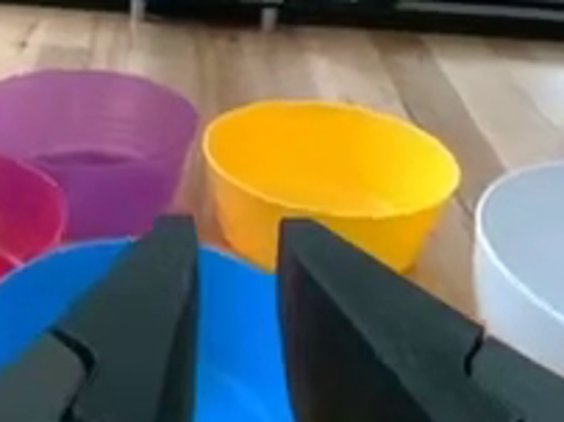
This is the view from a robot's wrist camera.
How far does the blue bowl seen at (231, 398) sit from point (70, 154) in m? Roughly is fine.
My estimate is 0.21 m.

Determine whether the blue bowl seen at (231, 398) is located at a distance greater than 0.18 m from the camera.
Yes

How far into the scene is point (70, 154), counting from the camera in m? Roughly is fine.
Estimated at 0.51 m.

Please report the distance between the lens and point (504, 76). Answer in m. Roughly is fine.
That's 0.75 m.

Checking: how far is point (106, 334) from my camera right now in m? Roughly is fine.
It's roughly 0.07 m from the lens.

